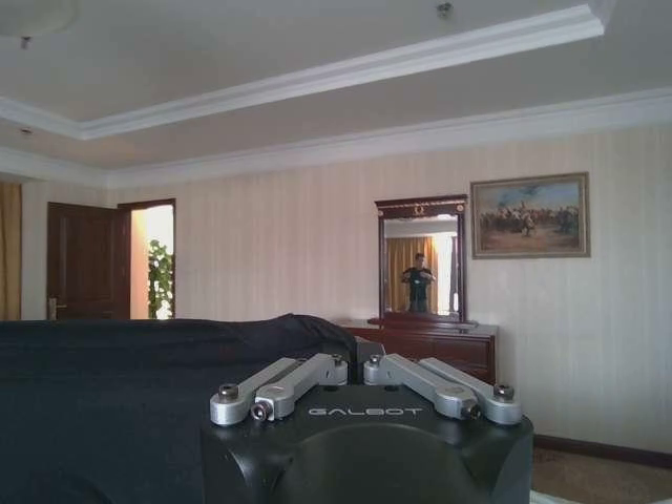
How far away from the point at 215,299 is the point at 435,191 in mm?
2453

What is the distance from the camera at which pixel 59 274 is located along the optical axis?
14.165ft

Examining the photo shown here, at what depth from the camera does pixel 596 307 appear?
9.437ft

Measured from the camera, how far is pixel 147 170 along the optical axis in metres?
4.734

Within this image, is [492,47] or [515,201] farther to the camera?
[515,201]

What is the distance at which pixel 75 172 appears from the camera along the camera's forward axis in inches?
179.03

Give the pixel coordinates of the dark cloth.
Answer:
[127, 399]

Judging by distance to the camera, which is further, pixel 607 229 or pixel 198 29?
pixel 607 229

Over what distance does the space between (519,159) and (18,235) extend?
5066 millimetres

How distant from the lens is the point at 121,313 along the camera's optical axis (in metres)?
4.669

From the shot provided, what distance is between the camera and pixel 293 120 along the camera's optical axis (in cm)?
328.4

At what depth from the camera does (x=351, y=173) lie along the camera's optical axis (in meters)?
3.675

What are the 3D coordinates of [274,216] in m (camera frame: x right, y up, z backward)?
(-0.548, 0.370, -3.999)

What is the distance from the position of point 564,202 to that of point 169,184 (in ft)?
12.739

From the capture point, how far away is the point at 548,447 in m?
2.945

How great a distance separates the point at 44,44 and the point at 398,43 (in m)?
2.059

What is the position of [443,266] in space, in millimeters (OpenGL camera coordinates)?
(899, -90, -3288)

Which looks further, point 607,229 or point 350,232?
point 350,232
